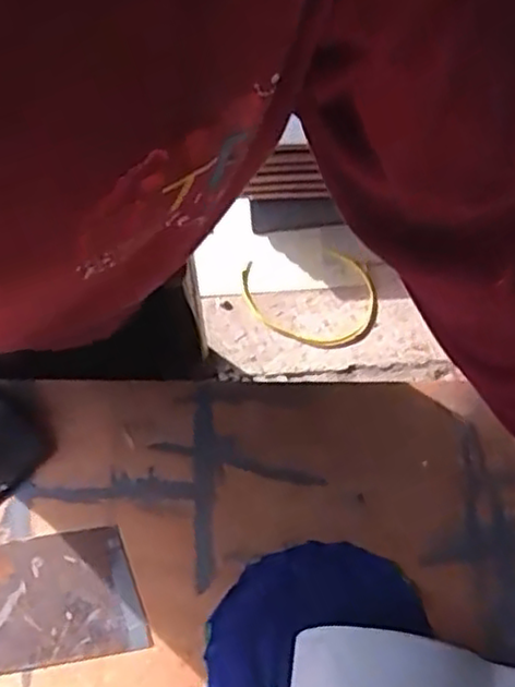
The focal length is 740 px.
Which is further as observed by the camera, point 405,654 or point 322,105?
point 405,654

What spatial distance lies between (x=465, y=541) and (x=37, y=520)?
13.55 inches

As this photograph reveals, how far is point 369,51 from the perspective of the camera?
290mm

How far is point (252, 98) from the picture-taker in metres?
0.287

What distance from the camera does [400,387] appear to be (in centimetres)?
66.8

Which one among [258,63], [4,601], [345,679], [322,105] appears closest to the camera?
[258,63]

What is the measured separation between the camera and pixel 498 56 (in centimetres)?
31.1

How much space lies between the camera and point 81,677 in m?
0.515

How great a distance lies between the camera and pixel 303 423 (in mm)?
643

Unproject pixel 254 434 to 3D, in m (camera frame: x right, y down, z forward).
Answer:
(-0.002, 0.079, 0.634)

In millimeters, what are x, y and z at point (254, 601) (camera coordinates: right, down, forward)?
(-2, 198, 548)

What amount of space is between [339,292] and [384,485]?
0.992 metres

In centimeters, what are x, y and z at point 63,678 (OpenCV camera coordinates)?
(-14.0, 24.2, 51.3)

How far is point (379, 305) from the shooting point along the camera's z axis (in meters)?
1.566

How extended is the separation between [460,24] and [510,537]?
430 millimetres

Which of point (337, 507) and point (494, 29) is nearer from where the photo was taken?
point (494, 29)

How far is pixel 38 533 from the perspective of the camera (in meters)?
0.569

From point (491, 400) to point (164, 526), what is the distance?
0.272 m

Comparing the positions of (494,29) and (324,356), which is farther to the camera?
(324,356)

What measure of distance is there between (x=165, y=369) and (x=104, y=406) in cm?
13.4

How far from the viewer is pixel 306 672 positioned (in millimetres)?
509

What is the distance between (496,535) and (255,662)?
0.736 ft

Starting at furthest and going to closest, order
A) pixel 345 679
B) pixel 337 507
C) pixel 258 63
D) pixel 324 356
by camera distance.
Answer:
1. pixel 324 356
2. pixel 337 507
3. pixel 345 679
4. pixel 258 63
